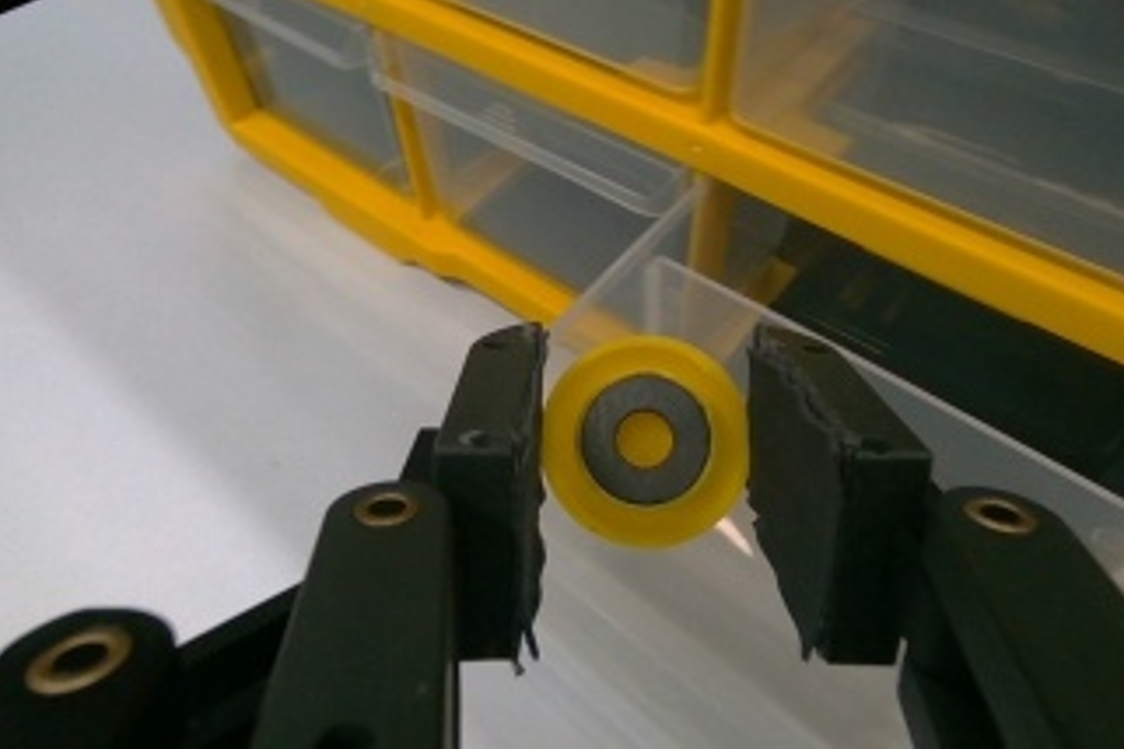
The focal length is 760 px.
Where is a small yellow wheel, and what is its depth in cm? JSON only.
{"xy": [646, 456], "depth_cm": 8.5}
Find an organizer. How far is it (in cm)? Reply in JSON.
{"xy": [856, 127], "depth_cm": 15.7}
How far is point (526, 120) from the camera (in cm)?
21.3
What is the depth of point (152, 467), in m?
0.27
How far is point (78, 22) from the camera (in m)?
0.47
